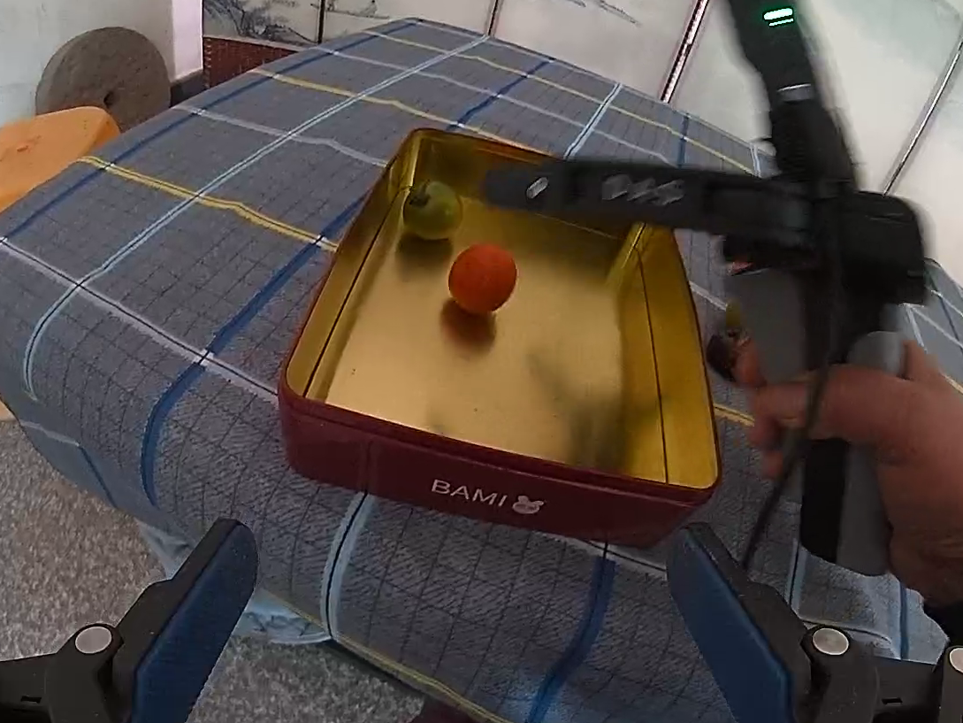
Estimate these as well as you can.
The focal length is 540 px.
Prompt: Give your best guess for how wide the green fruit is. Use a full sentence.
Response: To fit around the green fruit, the fingers should spread 3.5 centimetres.

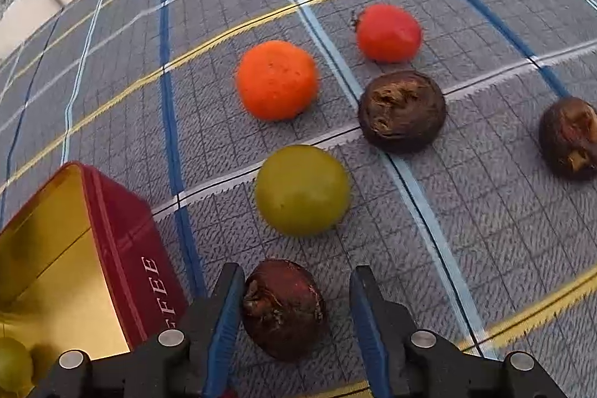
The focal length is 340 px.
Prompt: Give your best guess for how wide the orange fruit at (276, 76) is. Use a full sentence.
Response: To fit around the orange fruit at (276, 76), the fingers should spread 3.8 centimetres.

